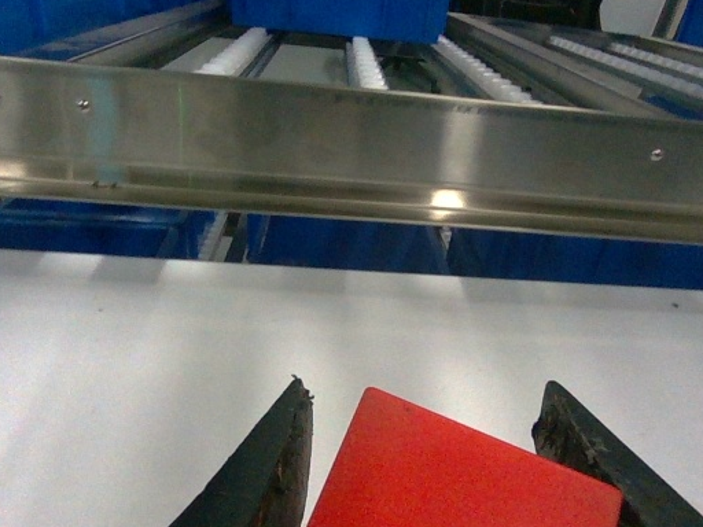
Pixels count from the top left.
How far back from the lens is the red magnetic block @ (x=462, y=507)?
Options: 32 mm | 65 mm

65 mm

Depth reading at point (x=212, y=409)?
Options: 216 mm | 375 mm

375 mm

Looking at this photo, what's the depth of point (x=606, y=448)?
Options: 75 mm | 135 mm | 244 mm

75 mm

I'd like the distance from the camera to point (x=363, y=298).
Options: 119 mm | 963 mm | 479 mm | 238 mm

479 mm

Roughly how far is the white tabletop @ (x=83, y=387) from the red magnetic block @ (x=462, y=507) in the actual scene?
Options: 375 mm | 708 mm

375 mm

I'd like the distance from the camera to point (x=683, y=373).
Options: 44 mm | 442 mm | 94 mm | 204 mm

442 mm

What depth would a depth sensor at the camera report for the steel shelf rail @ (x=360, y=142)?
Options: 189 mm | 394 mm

394 mm

